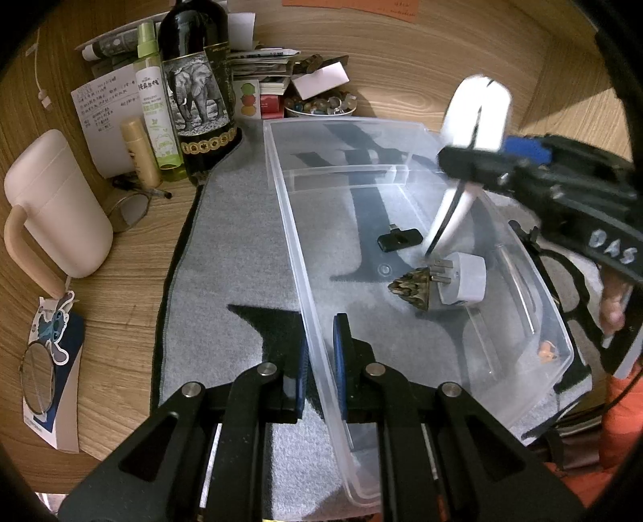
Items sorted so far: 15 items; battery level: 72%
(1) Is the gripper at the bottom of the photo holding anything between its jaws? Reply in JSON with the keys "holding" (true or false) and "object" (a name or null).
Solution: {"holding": false, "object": null}
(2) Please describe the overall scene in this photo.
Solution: A clear plastic container with a few small items in it sits on a grey cloth on a wooden surface, with black gripper jaws reaching in from the bottom. Around it are bottles, a pale pink mug, papers and other desk clutter. Another black tool reaches in from the right, near a person's hand and an orange sleeve.
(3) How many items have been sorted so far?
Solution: So far, 15 items have been sorted.
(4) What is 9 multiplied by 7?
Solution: It is 63.
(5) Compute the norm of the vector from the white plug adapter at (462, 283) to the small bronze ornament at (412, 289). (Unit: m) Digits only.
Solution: 0.039
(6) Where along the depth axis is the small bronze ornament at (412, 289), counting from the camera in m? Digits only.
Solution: 0.173
